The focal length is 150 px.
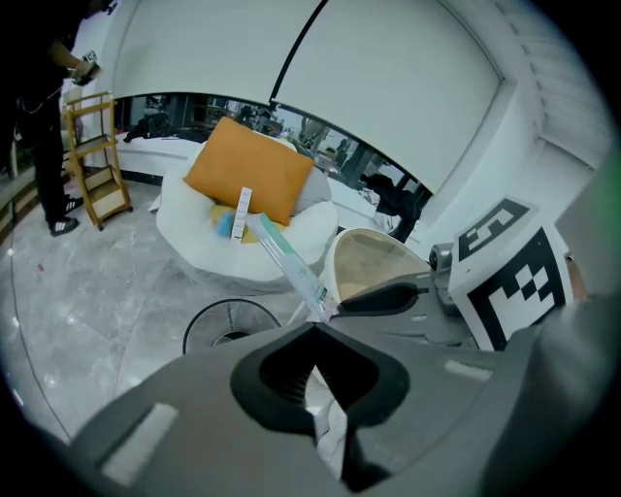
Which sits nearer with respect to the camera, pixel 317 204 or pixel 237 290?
pixel 237 290

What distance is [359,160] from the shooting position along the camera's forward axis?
1083mm

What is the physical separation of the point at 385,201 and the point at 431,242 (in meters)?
0.897

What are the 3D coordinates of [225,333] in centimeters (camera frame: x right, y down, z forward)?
(-30.8, 30.1, 44.0)

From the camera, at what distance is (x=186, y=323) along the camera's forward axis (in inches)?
16.12

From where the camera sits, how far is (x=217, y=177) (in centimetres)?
51.9

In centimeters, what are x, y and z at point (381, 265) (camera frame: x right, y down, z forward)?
(31.1, 7.1, 61.1)

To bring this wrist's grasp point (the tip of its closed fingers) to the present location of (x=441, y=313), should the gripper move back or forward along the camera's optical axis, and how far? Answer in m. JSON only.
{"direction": "back", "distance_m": 0.032}

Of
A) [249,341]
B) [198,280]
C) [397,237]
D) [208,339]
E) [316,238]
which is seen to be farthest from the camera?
[397,237]

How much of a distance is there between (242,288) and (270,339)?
21.56 inches

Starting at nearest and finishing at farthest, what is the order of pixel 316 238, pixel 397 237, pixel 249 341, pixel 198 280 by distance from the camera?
pixel 249 341 < pixel 198 280 < pixel 316 238 < pixel 397 237

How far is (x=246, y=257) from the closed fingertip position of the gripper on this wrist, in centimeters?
50.7

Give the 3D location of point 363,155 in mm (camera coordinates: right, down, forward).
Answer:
(421, -766, 1039)

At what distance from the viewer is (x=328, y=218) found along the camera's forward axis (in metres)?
0.731

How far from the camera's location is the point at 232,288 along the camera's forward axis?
1.776 feet

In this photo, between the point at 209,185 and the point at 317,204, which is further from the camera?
the point at 317,204

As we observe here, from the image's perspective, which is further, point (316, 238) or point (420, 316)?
point (316, 238)

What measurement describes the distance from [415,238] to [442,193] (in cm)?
55.9

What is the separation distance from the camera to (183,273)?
1.740ft

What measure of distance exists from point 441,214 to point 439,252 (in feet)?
5.396

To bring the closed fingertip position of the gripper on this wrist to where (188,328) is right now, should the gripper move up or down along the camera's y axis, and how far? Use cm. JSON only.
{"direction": "down", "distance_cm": 11.5}

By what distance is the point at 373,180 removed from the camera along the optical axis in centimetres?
145.4

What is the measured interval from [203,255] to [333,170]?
1.184m

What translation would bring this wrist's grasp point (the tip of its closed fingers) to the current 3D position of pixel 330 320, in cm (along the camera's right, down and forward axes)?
(1.2, 2.3, 3.8)

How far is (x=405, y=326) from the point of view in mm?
91

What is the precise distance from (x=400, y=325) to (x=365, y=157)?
4.285 feet

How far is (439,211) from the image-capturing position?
1.195 m
